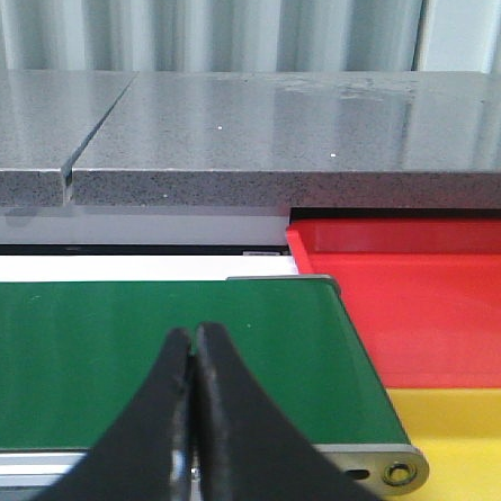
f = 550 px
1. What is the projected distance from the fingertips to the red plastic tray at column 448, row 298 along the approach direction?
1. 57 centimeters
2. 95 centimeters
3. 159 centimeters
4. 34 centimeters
4
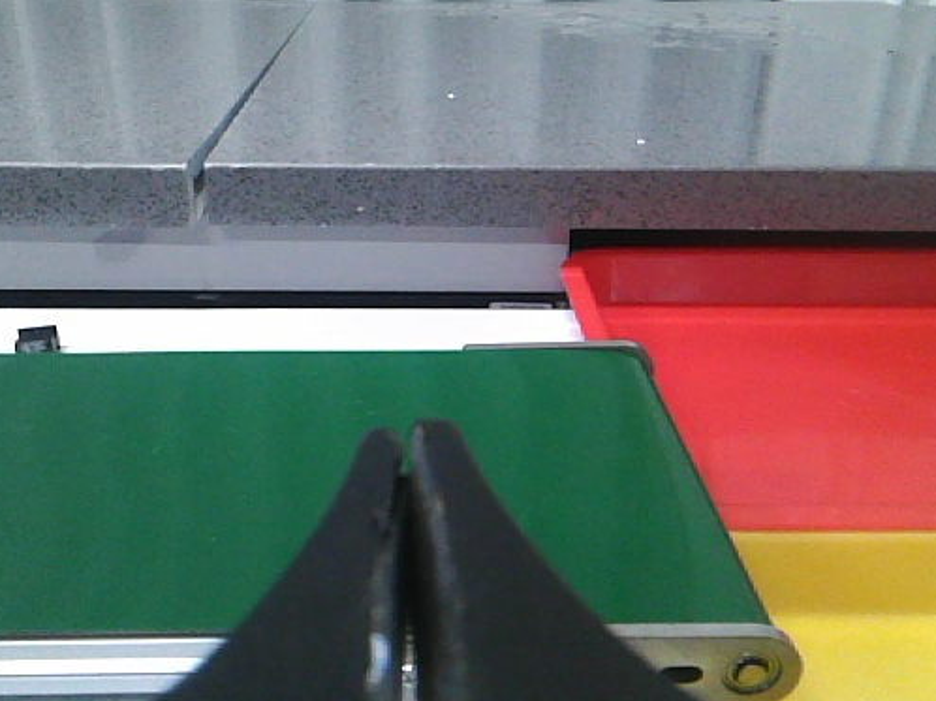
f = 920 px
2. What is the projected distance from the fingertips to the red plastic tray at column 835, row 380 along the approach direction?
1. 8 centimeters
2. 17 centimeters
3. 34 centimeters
3
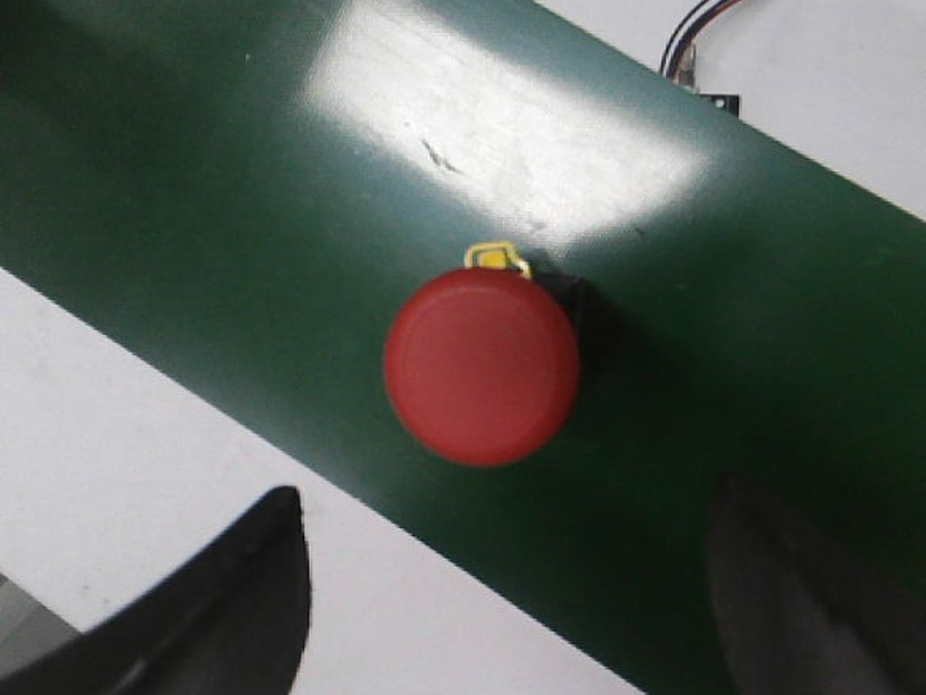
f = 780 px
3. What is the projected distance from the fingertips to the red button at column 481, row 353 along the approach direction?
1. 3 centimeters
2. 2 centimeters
1
